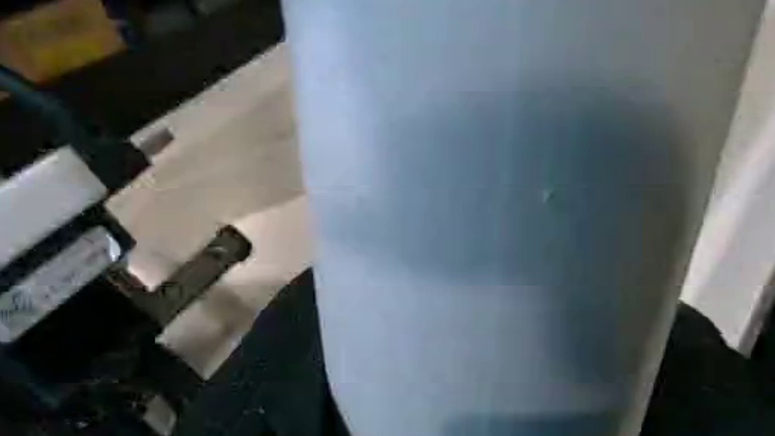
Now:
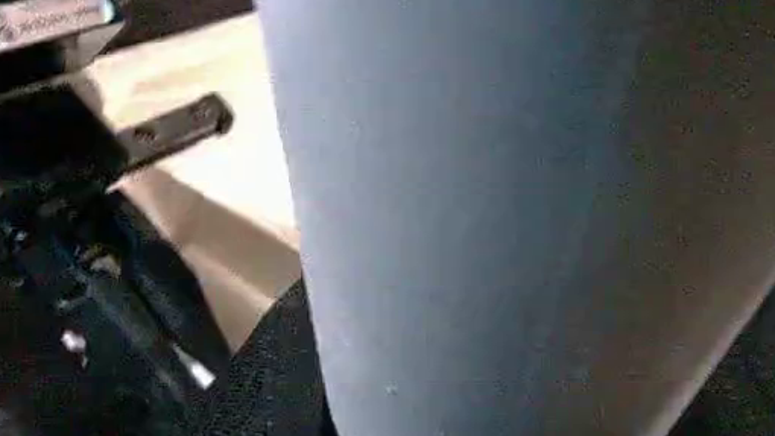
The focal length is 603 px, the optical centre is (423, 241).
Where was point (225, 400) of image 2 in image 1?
on the gripper
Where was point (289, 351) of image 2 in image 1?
on the gripper
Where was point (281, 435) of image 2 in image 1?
on the gripper
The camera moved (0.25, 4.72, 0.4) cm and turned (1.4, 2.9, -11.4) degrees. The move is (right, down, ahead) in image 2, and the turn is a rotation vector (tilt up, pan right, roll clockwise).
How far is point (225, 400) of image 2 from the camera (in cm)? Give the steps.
Match in image 1: it moves with the camera, so can't triangulate
Depth by eye ≈ 7.5 cm
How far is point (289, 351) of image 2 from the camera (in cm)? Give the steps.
Match in image 1: it moves with the camera, so can't triangulate
Depth by eye ≈ 8.3 cm
